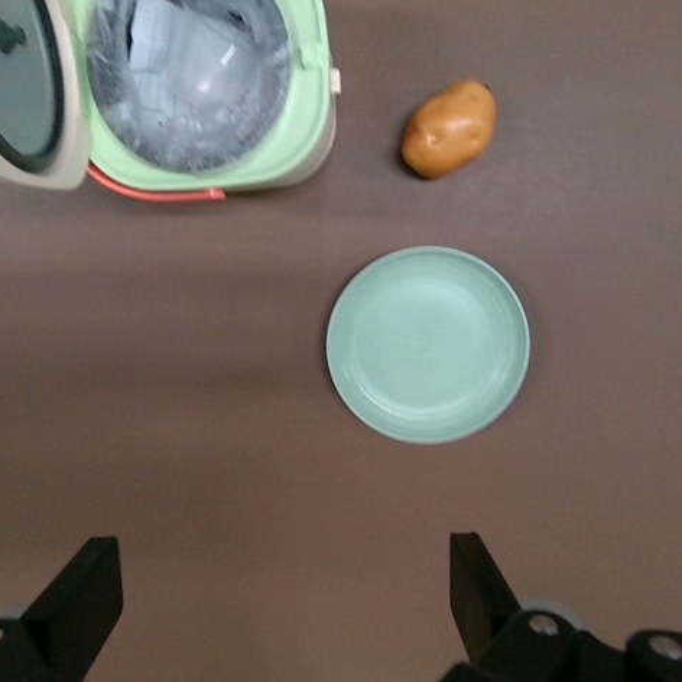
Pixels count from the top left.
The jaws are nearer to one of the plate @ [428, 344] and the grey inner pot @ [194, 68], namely the grey inner pot.
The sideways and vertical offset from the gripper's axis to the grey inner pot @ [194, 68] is 0.077 m to the left and 0.199 m up.
